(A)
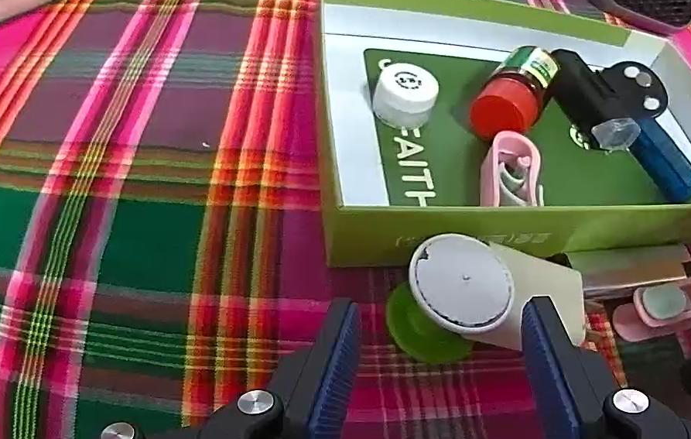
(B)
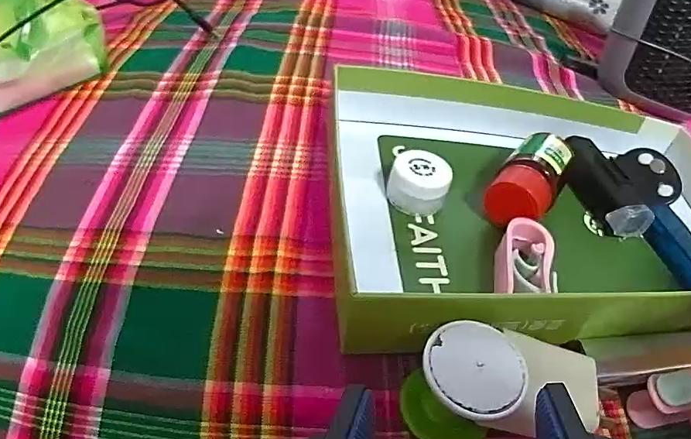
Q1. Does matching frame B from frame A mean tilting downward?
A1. no

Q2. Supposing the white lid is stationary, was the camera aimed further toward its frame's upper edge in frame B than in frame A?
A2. yes

